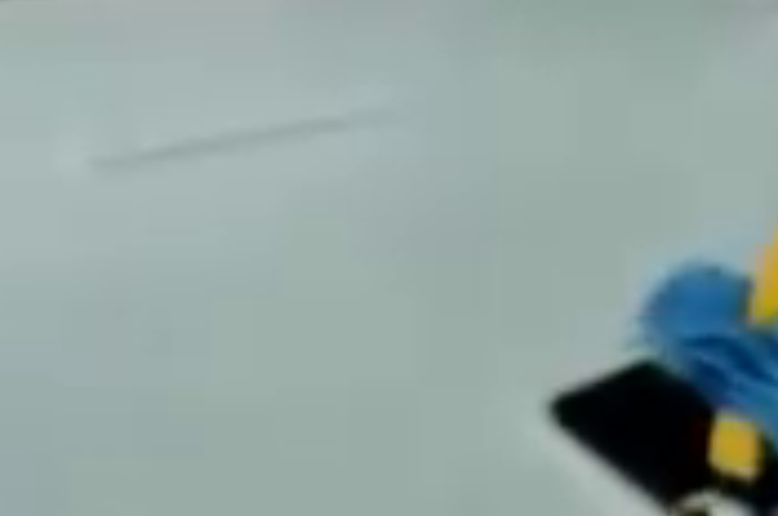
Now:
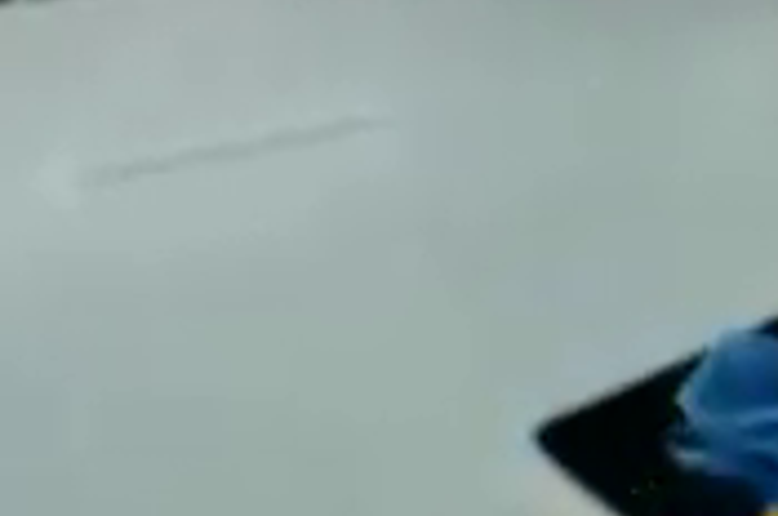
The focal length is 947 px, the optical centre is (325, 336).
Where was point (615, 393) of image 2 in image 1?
[623, 369]
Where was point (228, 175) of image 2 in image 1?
[233, 161]
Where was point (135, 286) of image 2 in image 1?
[143, 265]
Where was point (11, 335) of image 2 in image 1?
[21, 310]
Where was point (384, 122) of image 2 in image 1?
[385, 113]
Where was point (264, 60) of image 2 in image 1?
[265, 51]
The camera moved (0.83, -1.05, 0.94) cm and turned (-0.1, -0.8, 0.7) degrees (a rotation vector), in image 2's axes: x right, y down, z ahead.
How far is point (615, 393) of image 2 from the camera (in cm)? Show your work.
Match in image 1: (623, 369)
Lens distortion: too large to triangulate
Depth ≈ 37.1 cm
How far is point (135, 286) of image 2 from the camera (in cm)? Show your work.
Match in image 1: (143, 265)
Lens distortion: small
Corrected for the turn = (143, 265) rotated by (0.1, 0.8, -0.7) degrees = (156, 266)
Parallax in x = 156 - 135 = 21 px
Pixels from centre = 156 - 325 = -169 px
Depth = (focal length × move right - pixels from centre × move ahead) / parallax = (947 × 0.83 - (-169) × 0.94) / 21 = (786.01 - (-158.86)) / 21 = 944.87 / 21 = 45.0 cm
